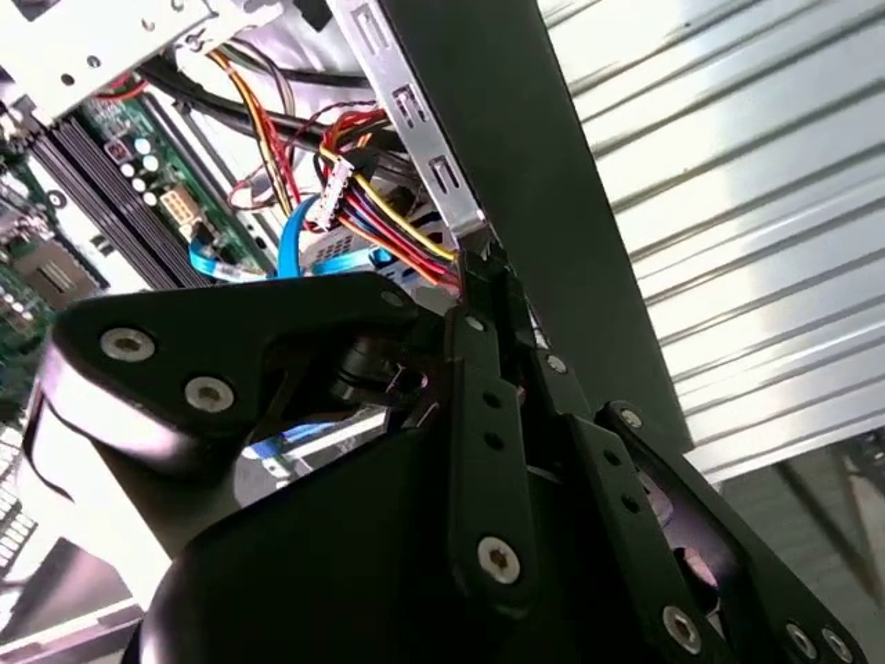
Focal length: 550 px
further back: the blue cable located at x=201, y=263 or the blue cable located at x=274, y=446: blue cable located at x=201, y=263
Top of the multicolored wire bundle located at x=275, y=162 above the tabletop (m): 0.08
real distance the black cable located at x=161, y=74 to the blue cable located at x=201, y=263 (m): 0.09
